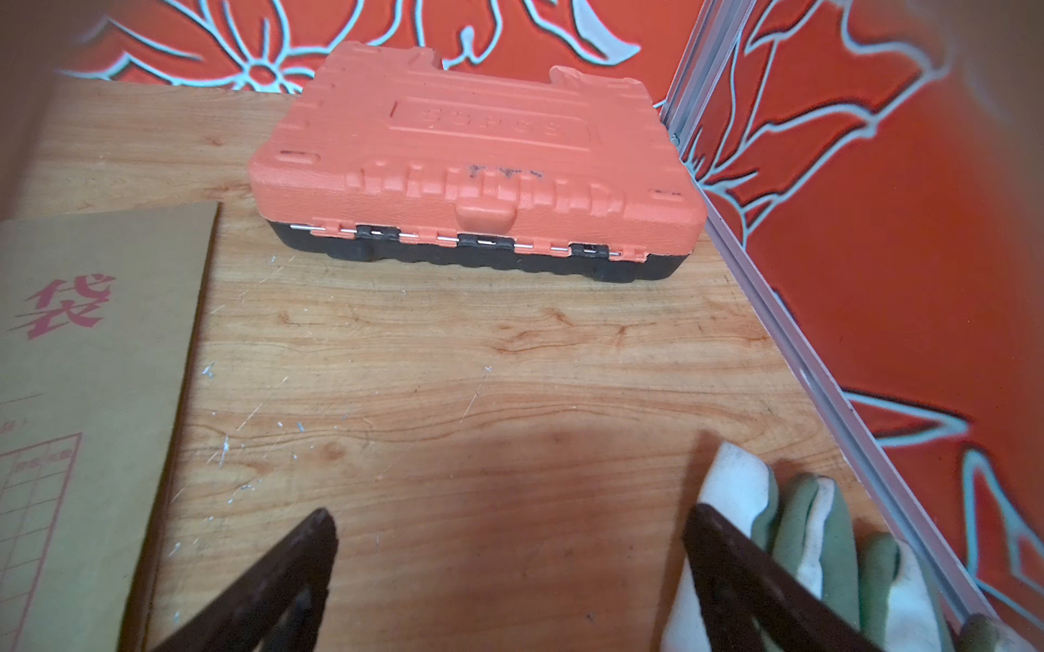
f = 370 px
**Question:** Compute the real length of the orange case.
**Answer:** 25.7 cm

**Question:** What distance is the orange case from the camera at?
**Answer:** 21.8 cm

